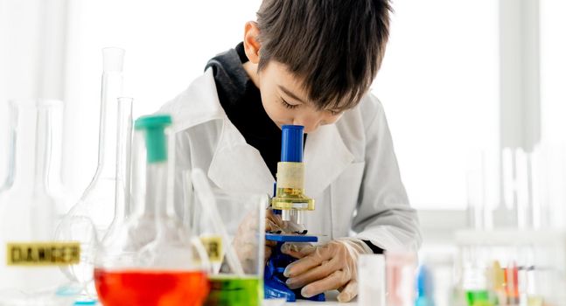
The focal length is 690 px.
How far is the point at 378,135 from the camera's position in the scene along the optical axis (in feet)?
5.35

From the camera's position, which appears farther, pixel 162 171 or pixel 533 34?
pixel 533 34

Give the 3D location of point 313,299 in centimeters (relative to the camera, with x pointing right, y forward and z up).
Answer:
(5, 119, -25)

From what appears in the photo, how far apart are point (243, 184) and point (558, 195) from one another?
613 millimetres

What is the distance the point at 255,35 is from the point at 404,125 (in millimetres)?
1254

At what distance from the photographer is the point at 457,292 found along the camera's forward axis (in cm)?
80

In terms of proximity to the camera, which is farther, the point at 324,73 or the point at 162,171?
the point at 324,73

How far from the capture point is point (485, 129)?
258 cm

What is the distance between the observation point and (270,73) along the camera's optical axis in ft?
4.27

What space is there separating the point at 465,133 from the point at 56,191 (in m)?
1.97

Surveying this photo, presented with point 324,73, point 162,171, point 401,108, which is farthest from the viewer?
point 401,108

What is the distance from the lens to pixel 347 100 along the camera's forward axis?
4.07 feet

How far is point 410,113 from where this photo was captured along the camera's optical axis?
252 cm

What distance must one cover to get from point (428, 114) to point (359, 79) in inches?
53.9

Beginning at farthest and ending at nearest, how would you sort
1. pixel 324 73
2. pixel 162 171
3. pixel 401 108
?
1. pixel 401 108
2. pixel 324 73
3. pixel 162 171

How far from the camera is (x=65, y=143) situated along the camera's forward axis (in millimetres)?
2246

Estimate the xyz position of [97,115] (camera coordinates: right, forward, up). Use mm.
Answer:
(-614, 2287, 123)

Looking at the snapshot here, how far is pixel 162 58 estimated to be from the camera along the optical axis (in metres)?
2.33

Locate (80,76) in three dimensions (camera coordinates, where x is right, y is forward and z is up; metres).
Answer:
(-0.67, 2.30, 0.25)

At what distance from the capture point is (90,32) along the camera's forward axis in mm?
2309

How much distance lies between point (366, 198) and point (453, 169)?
1.01 meters

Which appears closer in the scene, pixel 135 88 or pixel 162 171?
pixel 162 171

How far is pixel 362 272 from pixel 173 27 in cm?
166
